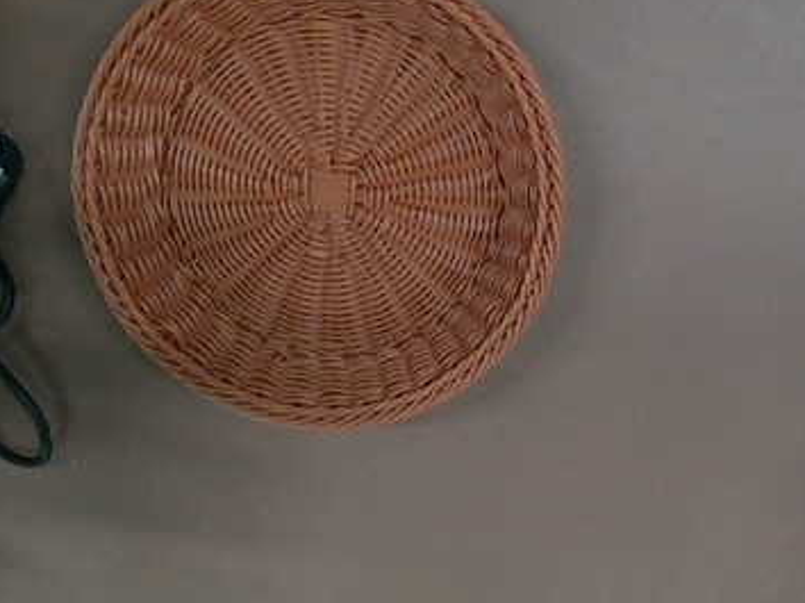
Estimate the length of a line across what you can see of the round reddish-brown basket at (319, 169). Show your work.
Actual size ≈ 29.3 cm
Opposite edges: (76, 184), (562, 184)
Size in pixels = 562 - 76 = 486 px
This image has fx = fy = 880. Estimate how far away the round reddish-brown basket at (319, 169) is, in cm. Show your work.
Distance from the camera = focal length × actual size / size in pixels = 880 × 29.3 / 486 = 53.1 cm
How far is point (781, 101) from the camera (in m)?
0.577
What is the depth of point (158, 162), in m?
0.560
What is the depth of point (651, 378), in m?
0.620
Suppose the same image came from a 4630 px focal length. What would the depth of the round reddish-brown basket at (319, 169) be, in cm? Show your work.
Distance from the camera = focal length × actual size / size in pixels = 4630 × 29.3 / 486 = 279.1 cm
